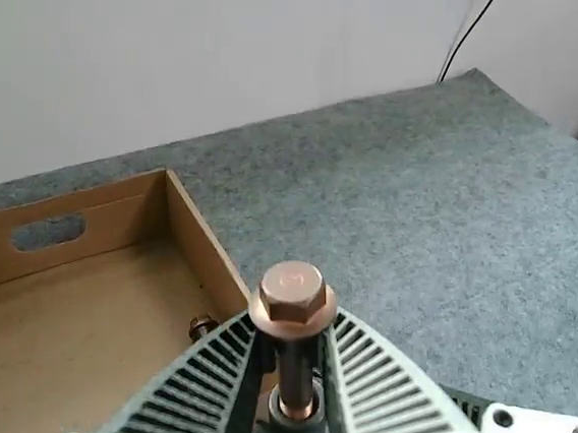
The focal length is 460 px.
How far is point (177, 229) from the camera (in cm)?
35.8
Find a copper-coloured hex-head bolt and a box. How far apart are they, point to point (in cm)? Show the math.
Copper-coloured hex-head bolt: at (294, 305), depth ≈ 10.6 cm
Box: at (85, 314), depth ≈ 31.4 cm
Difference in the image plane ≈ 14.7 cm
Depth difference = 31.4 − 10.6 = 20.8 cm
Total distance = √(difference in the image plane² + depth difference²) = √(14.7² + 20.8²) = 25.5 cm
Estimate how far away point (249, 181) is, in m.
0.441
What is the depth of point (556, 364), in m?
0.359
